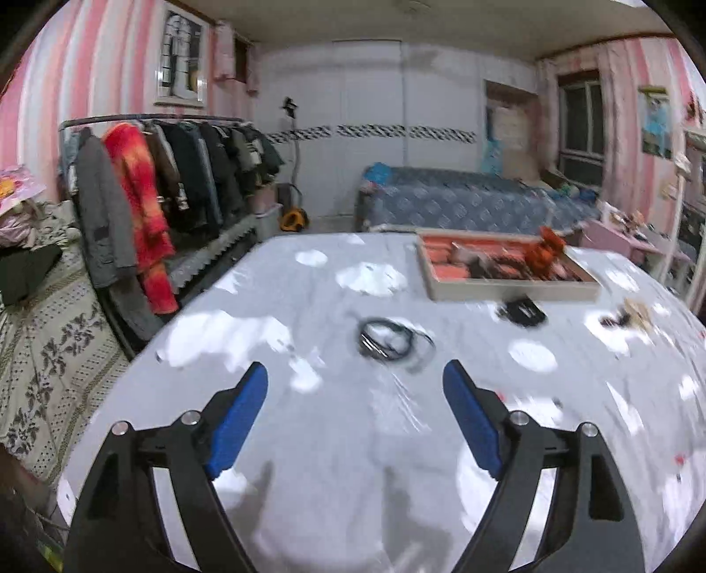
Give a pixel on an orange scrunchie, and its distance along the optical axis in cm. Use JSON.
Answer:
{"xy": [545, 249], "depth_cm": 41.6}

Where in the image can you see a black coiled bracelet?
(388, 340)

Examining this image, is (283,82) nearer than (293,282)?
No

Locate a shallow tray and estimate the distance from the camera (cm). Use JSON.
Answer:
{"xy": [508, 291], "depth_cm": 36.1}

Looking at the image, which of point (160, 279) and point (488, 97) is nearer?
point (160, 279)

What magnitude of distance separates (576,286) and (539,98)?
3.92 m

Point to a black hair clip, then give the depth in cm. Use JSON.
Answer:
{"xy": [523, 311], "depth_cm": 32.8}

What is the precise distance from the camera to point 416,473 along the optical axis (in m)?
0.17

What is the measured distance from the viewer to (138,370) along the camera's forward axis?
24.7 centimetres

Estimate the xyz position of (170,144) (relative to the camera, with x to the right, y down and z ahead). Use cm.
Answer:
(-99.1, -78.2, 106.6)

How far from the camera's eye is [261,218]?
269.6 centimetres

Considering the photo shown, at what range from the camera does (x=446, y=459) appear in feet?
0.57

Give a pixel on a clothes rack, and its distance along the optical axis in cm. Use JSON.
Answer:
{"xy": [155, 199], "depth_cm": 88.2}

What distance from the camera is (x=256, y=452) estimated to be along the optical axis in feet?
0.60

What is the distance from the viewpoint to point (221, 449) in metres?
0.06

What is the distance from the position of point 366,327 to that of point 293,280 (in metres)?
0.18

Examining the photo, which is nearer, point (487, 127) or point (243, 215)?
point (243, 215)

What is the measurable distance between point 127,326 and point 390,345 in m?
1.29

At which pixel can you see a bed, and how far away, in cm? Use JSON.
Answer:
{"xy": [463, 207], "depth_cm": 154.9}

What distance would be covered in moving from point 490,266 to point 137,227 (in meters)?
1.27

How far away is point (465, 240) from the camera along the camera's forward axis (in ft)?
1.86

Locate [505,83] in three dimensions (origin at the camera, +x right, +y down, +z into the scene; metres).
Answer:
(2.058, -2.795, 2.448)

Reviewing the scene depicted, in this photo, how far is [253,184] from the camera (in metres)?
2.09
